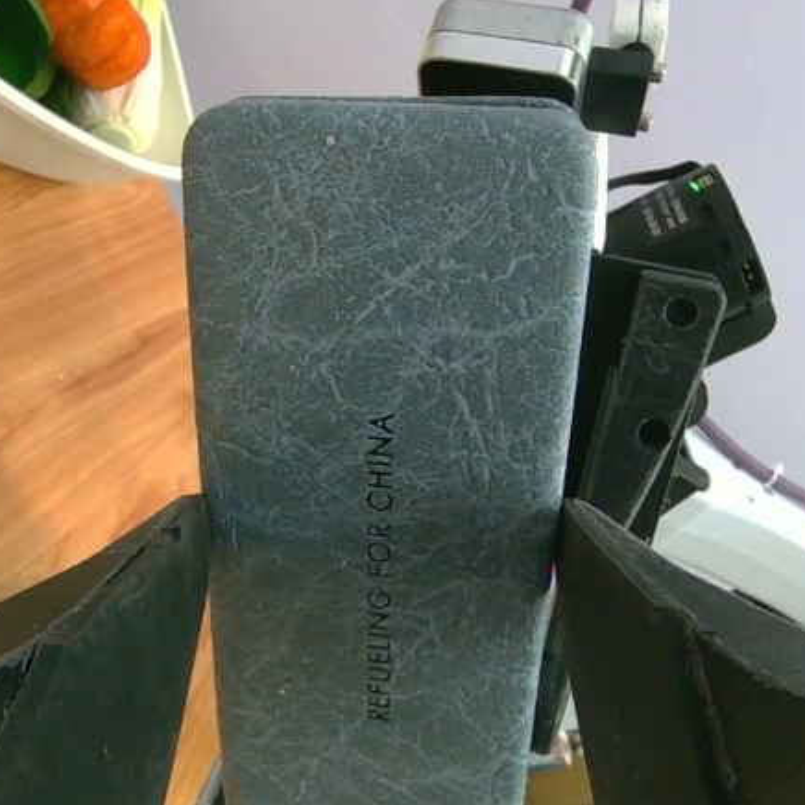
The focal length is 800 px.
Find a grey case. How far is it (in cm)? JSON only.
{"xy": [392, 215], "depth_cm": 12.2}
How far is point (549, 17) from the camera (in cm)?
20.0
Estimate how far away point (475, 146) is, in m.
0.12
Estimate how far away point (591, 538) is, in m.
0.12
